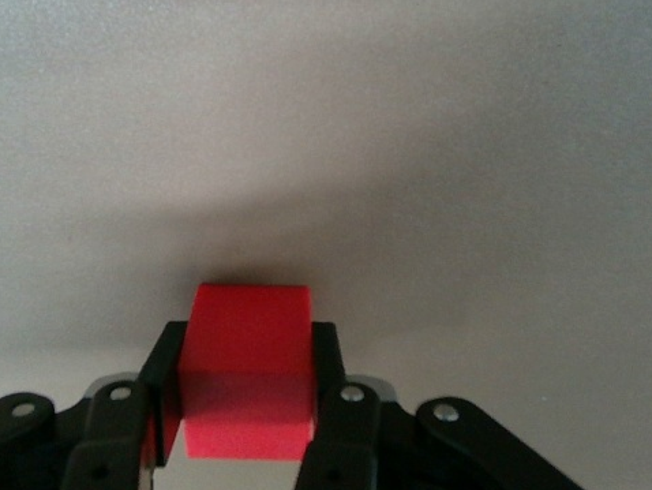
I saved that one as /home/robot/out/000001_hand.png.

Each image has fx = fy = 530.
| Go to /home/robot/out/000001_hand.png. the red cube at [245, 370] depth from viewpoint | 5.2 inches |
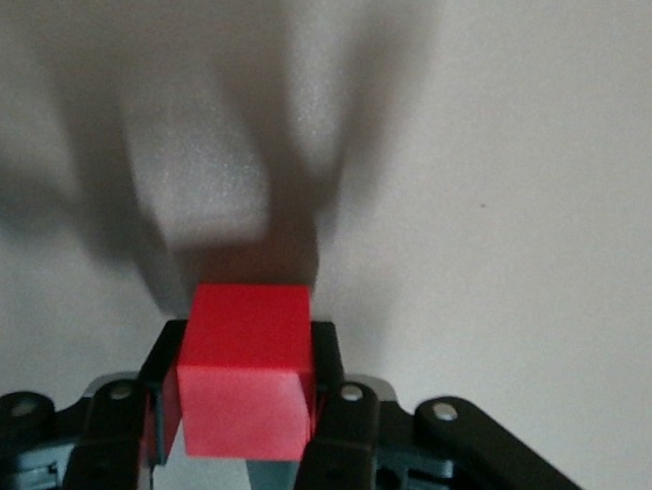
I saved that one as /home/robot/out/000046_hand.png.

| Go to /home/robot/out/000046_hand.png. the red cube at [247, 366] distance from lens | 5.1 inches |
